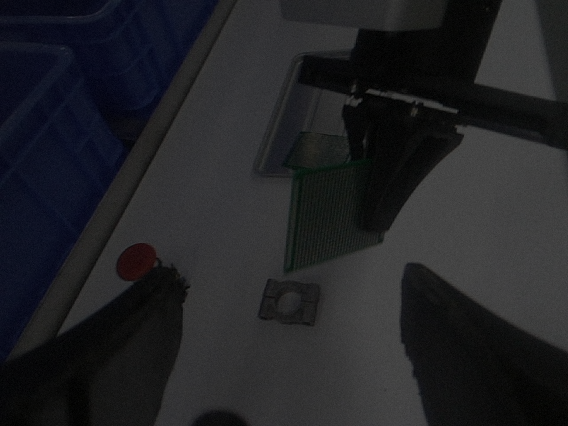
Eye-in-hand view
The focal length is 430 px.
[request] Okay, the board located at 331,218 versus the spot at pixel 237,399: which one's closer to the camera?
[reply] That would be the board located at 331,218.
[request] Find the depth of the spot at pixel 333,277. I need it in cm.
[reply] It's roughly 41.3 centimetres from the lens.
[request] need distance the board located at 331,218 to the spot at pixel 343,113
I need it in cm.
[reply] It comes to 6.1 centimetres.
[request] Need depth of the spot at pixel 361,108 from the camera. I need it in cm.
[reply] The depth is 23.0 centimetres.
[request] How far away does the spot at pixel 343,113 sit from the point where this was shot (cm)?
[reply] The depth is 24.5 centimetres.
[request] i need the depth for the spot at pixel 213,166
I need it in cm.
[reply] Looks like 55.7 centimetres.
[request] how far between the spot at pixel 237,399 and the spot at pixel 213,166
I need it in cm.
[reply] About 28.6 centimetres apart.
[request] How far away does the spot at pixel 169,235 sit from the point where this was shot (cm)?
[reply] Depth: 50.3 centimetres.
